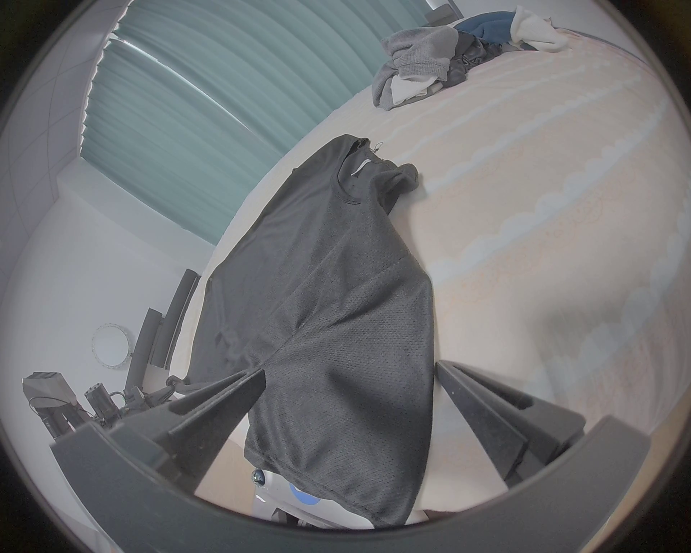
[request] From the camera's point of view, is pixel (486, 262) or pixel (259, 138) farther away?
[reply] pixel (259, 138)
[request] How far would I have to move to get from pixel (264, 300) to pixel (483, 223) in a straight line? (in cm)
[reply] approximately 23.8cm
[request] is pixel (362, 135) closer than 20cm to the camera
Yes or no?
[reply] no
